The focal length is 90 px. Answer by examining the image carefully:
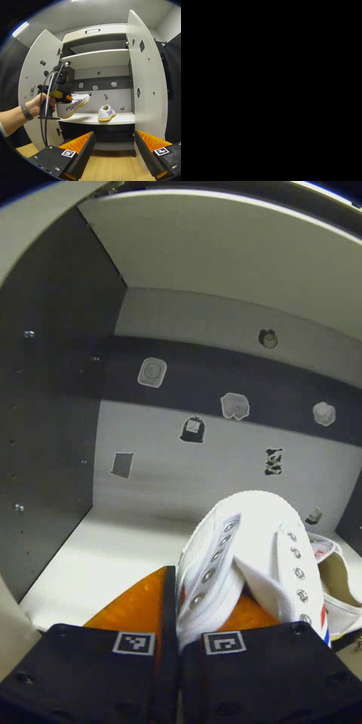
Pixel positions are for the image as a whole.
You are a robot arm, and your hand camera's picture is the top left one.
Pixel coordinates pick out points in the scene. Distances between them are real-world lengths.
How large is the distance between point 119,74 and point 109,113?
1.351 ft

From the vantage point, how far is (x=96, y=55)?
0.499m

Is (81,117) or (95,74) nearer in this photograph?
(81,117)

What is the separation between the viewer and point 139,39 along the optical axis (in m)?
0.204

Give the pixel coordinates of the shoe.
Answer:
(73, 103)

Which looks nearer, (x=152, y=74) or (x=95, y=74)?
(x=152, y=74)

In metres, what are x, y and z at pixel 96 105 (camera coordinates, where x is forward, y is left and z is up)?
(0.708, -0.048, -0.149)

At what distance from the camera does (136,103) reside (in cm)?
31.5

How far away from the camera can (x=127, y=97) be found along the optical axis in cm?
63.0

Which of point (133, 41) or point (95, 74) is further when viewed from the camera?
point (95, 74)

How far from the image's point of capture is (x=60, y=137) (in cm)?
48.8

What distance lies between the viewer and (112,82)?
2.251 feet

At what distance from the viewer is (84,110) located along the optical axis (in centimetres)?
74.1

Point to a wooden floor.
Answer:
(112, 169)

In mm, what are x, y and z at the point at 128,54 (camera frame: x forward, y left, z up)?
(441, -220, 260)

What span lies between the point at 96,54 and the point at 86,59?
10.6 centimetres

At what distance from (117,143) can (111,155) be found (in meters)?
0.135

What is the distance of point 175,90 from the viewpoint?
53.7cm

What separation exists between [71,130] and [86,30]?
91.0 cm
